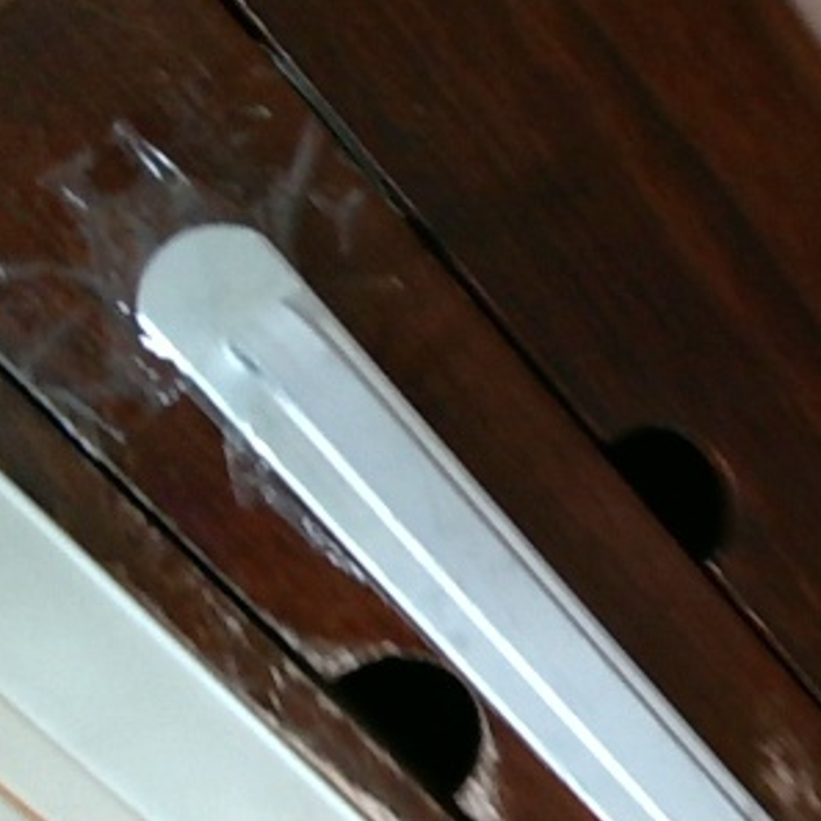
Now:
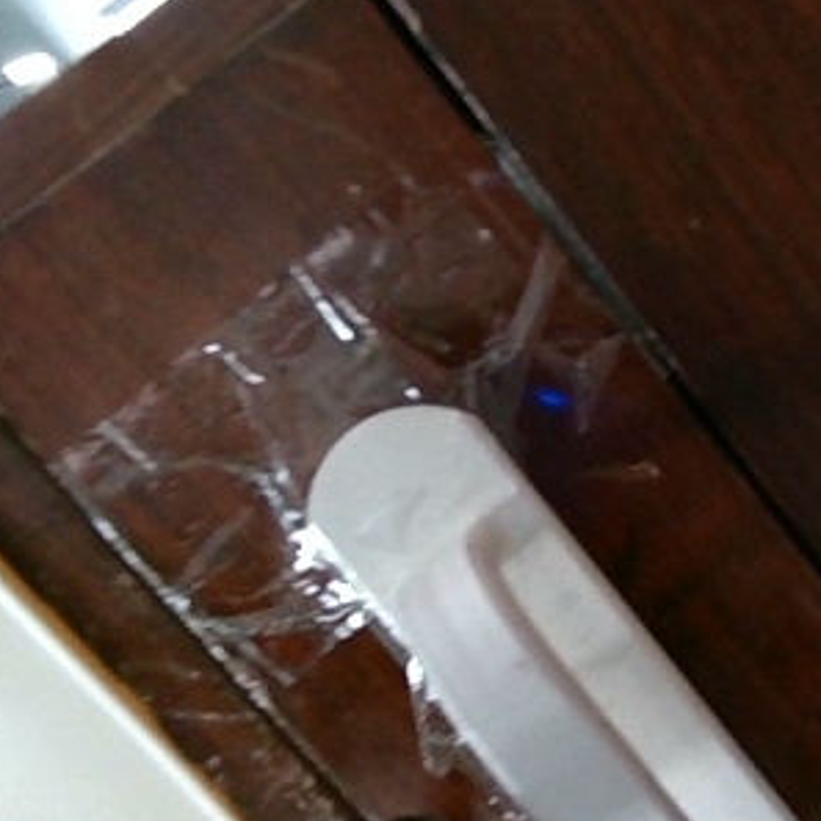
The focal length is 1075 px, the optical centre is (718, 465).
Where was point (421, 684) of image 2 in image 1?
[230, 434]
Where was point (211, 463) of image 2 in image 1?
[52, 269]
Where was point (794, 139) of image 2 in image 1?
[481, 56]
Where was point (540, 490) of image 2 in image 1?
[315, 291]
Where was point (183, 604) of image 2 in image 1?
[29, 377]
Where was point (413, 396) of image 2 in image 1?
[215, 221]
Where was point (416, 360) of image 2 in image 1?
[216, 198]
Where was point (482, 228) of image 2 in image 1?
[262, 106]
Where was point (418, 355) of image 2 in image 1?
[218, 194]
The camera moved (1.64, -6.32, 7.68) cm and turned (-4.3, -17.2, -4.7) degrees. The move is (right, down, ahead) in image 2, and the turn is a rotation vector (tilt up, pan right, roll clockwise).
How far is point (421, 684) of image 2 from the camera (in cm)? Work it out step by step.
In image 1: (230, 434)
Lens distortion: small
Corrected for the turn = (230, 434) rotated by (4.3, 17.2, 4.7) degrees = (587, 334)
Shift in y = 334 − 684 = -350 px
Pixels from centre = 334 − 465 = -131 px
Depth = (focal length × move down − pixels from centre × move ahead) ÷ shift = (1075 × (-6.32) − (-131) × 7.68) ÷ (-350) = (-6794 − (-1006.08)) ÷ (-350) = -5787.92 ÷ (-350) = 16.5 cm
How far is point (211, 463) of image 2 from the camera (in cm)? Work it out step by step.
In image 1: (52, 269)
Lens distortion: small
Corrected for the turn = (52, 269) rotated by (4.3, 17.2, 4.7) degrees = (450, 177)
Shift in y = 177 − 463 = -286 px
Pixels from centre = 177 − 465 = -288 px
Depth = (focal length × move down − pixels from centre × move ahead) ÷ shift = (1075 × (-6.32) − (-288) × 7.68) ÷ (-286) = (-6794 − (-2211.84)) ÷ (-286) = -4582.16 ÷ (-286) = 16.0 cm
